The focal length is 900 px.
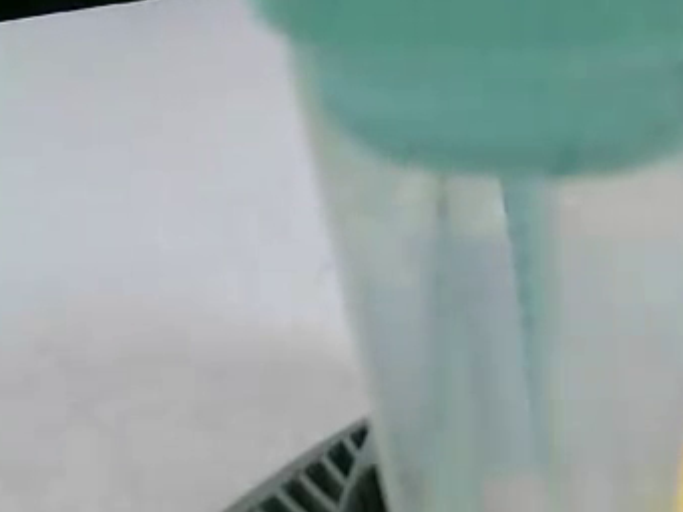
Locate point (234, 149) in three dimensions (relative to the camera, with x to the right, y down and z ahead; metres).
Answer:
(-0.044, -0.044, 0.386)

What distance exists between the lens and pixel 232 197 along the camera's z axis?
36.4cm

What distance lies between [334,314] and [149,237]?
8.3 cm

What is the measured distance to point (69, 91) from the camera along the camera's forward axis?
1.394ft

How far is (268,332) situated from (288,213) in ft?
0.194

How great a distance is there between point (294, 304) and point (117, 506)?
8.8 cm

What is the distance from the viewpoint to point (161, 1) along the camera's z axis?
47.6 centimetres

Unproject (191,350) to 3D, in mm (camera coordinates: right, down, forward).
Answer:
(-49, 32, 311)

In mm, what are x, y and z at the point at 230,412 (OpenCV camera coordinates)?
(-35, 49, 291)

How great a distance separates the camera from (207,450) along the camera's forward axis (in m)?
0.281

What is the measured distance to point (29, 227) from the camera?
1.189ft

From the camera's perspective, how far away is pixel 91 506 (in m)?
0.272

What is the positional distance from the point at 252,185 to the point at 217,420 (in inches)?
4.44

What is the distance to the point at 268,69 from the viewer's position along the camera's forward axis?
426 mm

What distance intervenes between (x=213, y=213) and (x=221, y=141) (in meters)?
0.045

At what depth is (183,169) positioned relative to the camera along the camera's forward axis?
380 millimetres

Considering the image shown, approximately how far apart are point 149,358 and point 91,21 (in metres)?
0.224

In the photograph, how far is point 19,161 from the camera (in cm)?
39.2
